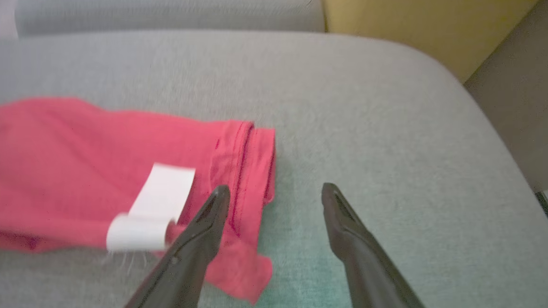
Relative to the point at (91, 118), the point at (447, 20) is further back by 22.1 cm.
Along the camera's viewing axis, the point at (87, 60) is 22.9 cm out.
Along the camera's viewing axis, the point at (521, 5) is 35.2 cm out.
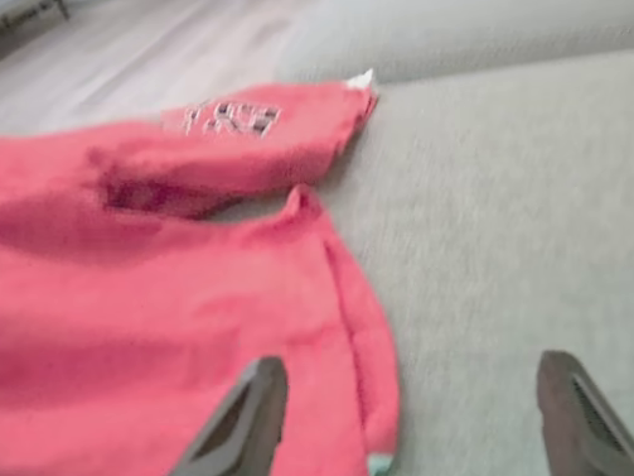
Relative to the point at (356, 375), the point at (28, 121) is further back by 172.3 cm.
Along the camera's viewing axis, the point at (136, 371) is 20.2 cm out.
Along the camera's viewing axis, the point at (450, 27) is 55.5 cm out.
